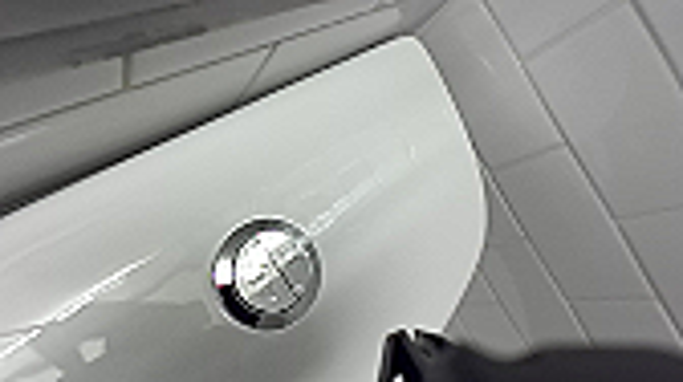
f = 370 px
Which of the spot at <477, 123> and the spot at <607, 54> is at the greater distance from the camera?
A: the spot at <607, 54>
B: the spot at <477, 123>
B
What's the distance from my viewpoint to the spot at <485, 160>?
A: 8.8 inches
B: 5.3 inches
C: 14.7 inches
C
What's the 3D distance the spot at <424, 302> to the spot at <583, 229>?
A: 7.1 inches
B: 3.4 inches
A
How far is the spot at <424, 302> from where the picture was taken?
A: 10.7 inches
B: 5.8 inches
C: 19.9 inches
A
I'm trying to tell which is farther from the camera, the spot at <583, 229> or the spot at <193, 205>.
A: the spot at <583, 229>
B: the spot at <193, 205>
A
